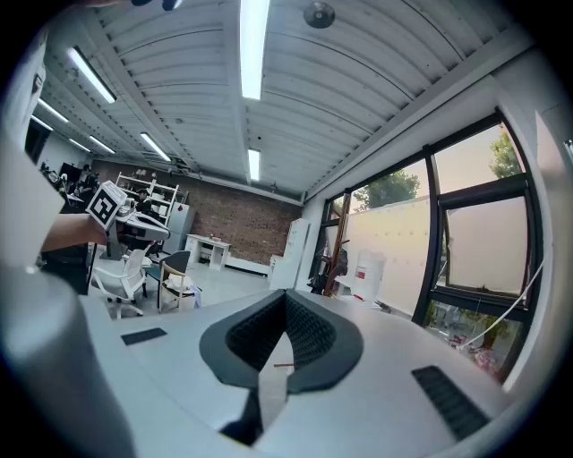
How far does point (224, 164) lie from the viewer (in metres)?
3.312

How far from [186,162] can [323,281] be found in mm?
4450

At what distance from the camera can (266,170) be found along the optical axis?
3.291 meters

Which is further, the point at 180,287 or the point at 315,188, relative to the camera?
the point at 315,188

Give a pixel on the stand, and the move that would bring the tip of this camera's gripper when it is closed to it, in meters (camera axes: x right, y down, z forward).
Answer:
(332, 265), offset (0.341, 0.239, 0.853)

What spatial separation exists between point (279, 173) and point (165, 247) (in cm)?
385.2

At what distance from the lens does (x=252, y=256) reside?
409.4 centimetres

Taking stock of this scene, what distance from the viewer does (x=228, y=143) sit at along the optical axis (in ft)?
7.860

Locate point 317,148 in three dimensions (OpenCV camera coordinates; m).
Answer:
(0.514, -1.339, 2.137)

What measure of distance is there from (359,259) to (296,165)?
7.771 ft

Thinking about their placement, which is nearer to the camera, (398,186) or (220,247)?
(398,186)

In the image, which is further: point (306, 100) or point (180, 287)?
point (306, 100)

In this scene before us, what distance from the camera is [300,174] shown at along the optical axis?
318.7 centimetres

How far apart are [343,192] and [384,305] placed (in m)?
2.290

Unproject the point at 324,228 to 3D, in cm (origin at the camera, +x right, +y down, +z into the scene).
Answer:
(93.9, 6.3, 338.4)

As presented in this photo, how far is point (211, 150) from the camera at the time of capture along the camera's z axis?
2.703 metres

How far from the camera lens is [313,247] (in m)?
3.381

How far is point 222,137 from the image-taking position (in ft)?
7.237
